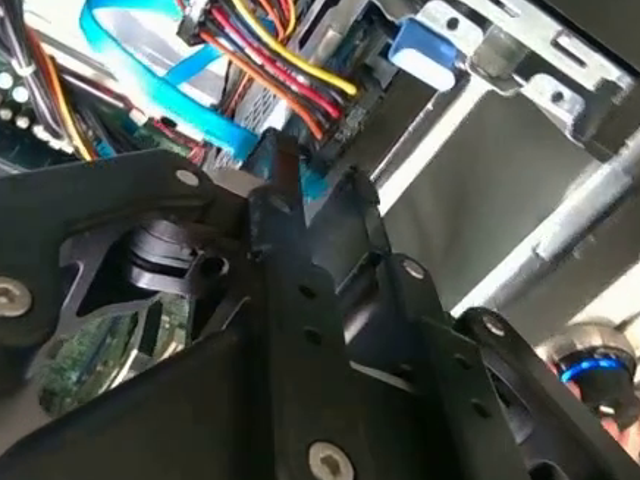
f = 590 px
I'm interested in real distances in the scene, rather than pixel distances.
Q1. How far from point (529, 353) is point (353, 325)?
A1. Approx. 3.5 cm.

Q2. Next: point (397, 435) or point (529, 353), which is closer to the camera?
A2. Point (397, 435).

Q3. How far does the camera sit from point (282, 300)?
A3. Approx. 8.7 cm.

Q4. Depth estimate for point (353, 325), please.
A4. Approx. 12.3 cm.

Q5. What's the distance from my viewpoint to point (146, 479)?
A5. Approx. 6.0 cm.

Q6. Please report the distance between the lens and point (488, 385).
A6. Approx. 9.3 cm.

